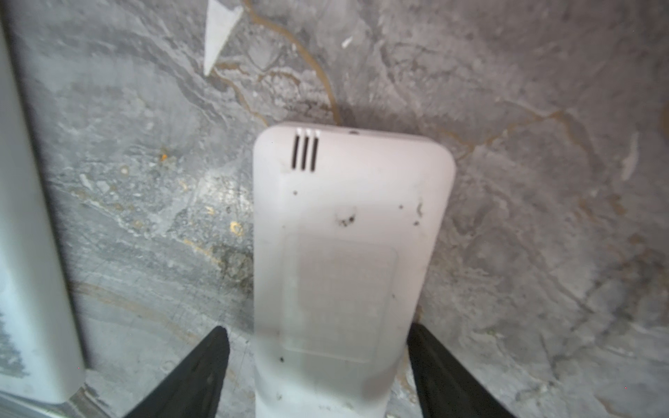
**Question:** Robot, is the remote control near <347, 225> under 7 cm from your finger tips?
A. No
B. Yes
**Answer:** B

